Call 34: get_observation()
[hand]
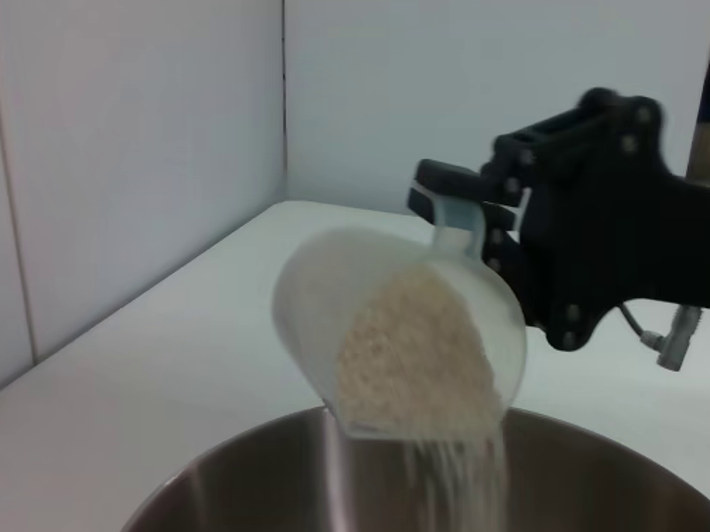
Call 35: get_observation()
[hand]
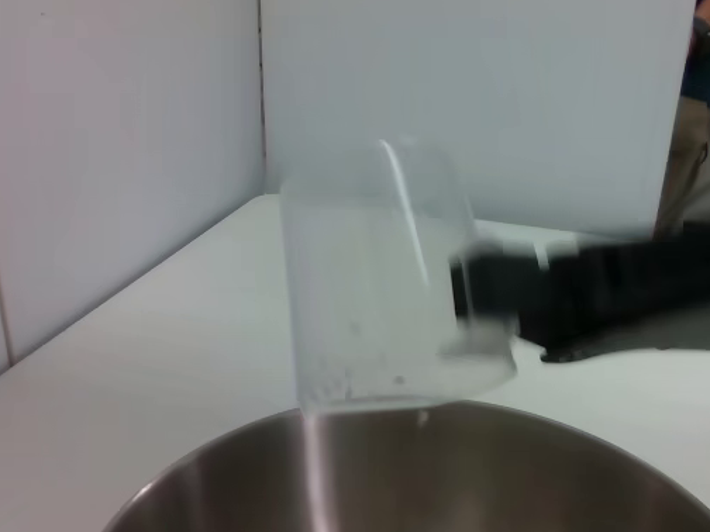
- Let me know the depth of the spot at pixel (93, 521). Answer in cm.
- 43.0 cm
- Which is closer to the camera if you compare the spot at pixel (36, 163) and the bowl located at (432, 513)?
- the bowl located at (432, 513)
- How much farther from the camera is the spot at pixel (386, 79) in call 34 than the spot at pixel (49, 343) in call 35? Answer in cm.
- 24.1 cm
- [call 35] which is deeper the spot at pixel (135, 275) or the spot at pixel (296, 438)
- the spot at pixel (135, 275)
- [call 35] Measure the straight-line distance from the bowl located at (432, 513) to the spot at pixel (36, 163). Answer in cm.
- 35.0 cm
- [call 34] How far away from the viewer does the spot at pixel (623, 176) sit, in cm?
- 29.1 cm
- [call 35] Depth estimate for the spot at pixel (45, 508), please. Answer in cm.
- 43.8 cm
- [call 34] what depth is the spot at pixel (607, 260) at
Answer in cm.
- 30.3 cm
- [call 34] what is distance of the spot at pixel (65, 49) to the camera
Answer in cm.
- 55.4 cm
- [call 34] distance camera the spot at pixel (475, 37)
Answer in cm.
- 78.7 cm
